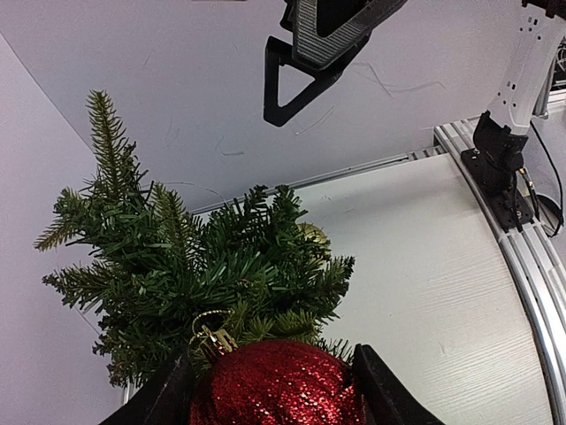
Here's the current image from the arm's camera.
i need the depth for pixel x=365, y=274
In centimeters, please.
About 48.1 cm.
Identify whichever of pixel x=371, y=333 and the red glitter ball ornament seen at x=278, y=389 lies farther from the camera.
Pixel x=371, y=333.
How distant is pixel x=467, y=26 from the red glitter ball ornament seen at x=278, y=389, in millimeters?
About 636 mm.
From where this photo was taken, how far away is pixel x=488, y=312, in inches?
About 14.0 in.
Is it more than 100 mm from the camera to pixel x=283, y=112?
Yes.
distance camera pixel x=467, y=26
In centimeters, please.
About 41.7 cm.
